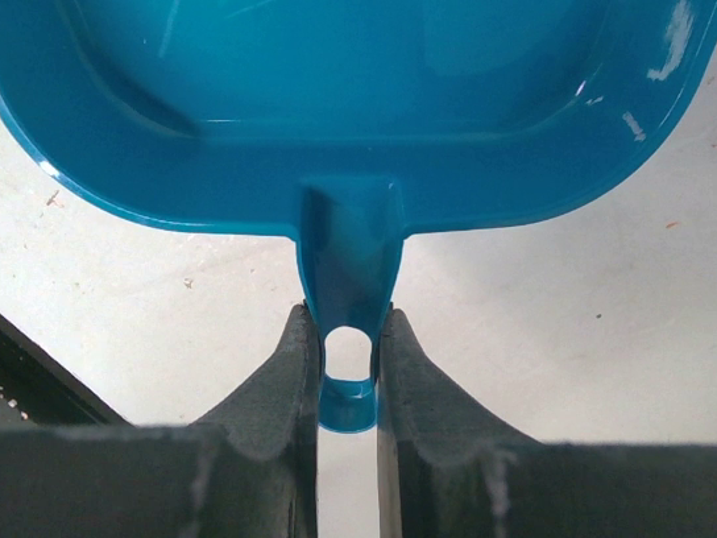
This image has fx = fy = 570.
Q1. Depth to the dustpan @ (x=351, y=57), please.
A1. Looks like 113 millimeters.

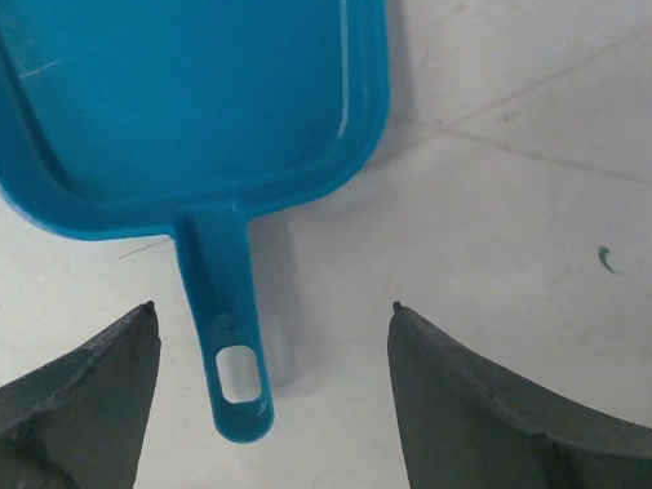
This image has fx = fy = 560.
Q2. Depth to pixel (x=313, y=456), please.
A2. Looks like 204 millimeters.

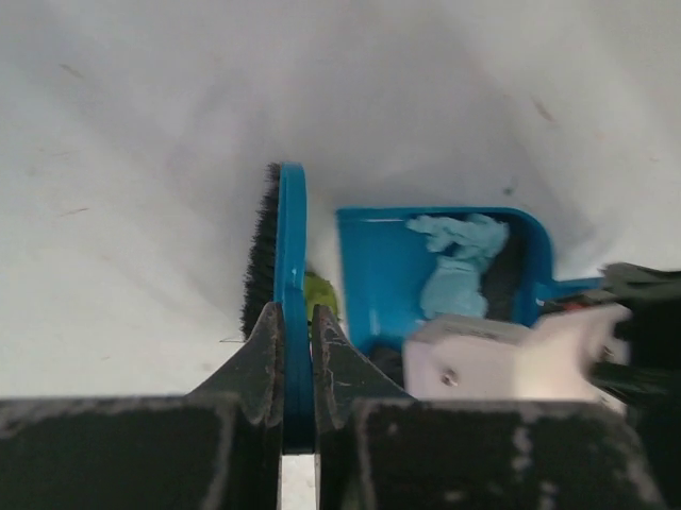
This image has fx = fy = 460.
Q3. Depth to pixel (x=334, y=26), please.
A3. Looks like 227 millimeters.

